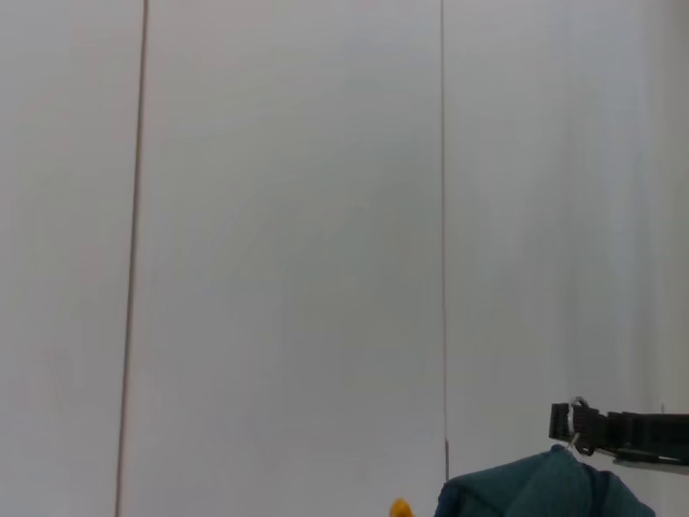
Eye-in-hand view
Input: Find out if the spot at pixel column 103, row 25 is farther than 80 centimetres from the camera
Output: nope
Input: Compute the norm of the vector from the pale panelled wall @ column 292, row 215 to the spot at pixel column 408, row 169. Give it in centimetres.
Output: 17.7 centimetres
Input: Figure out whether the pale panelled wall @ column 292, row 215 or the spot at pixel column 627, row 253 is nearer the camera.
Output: the pale panelled wall @ column 292, row 215
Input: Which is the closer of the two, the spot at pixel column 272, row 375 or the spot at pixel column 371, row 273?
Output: the spot at pixel column 272, row 375
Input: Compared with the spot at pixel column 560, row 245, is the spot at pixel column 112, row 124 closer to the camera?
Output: yep
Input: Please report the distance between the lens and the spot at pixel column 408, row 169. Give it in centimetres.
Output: 67.2 centimetres
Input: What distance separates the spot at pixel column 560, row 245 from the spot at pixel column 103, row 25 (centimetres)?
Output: 68.6 centimetres
